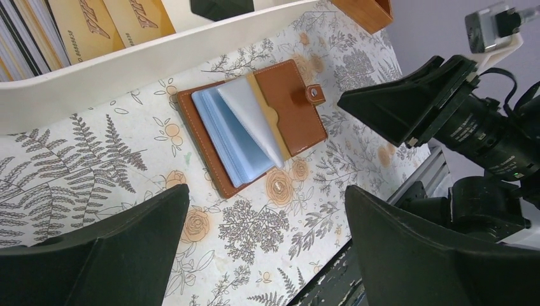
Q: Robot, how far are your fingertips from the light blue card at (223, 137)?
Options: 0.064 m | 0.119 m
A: 0.119 m
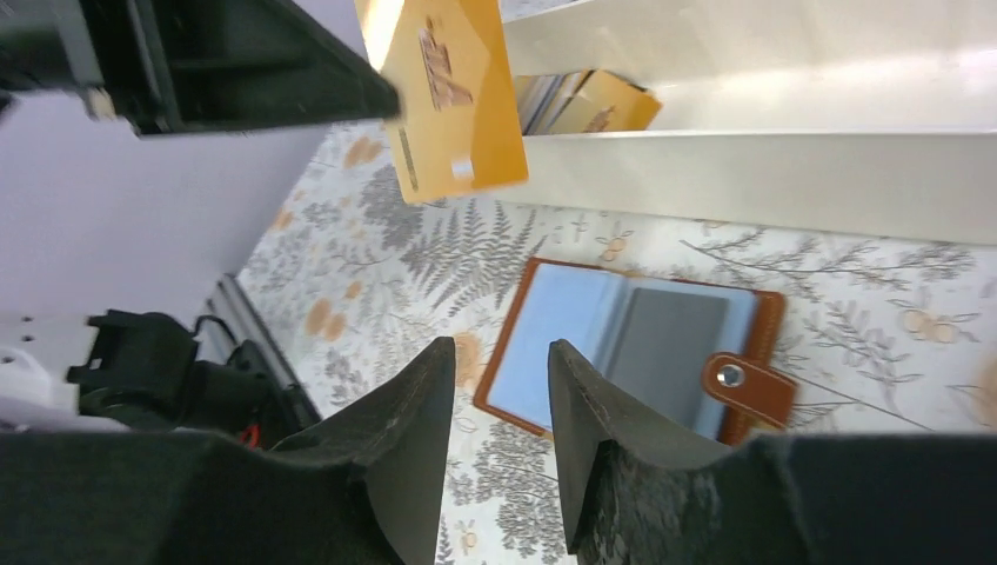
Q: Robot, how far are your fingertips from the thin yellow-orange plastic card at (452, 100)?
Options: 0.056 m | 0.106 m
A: 0.106 m
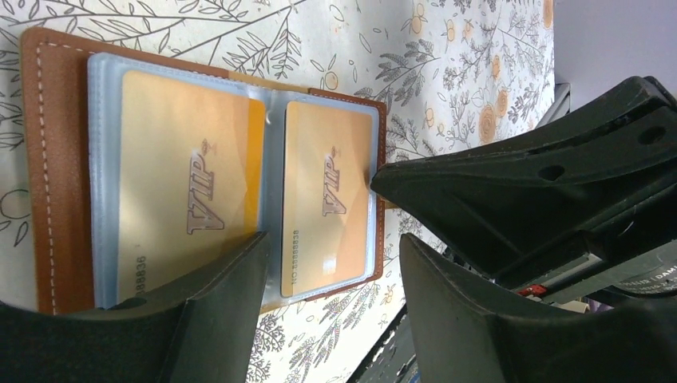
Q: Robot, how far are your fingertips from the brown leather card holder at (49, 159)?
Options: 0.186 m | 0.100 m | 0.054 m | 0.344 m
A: 0.100 m
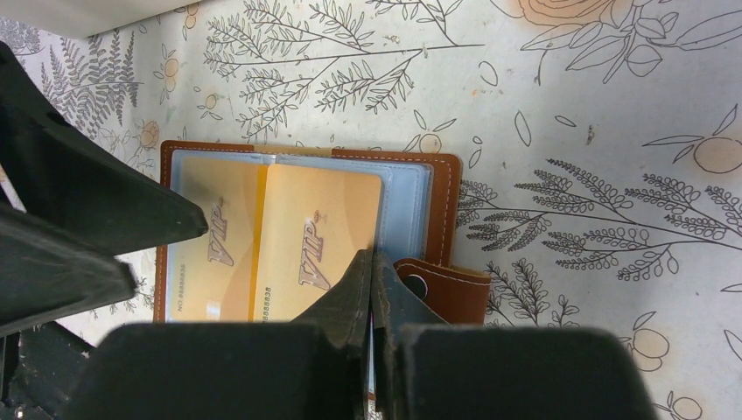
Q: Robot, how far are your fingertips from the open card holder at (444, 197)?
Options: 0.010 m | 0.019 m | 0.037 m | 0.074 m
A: 0.037 m
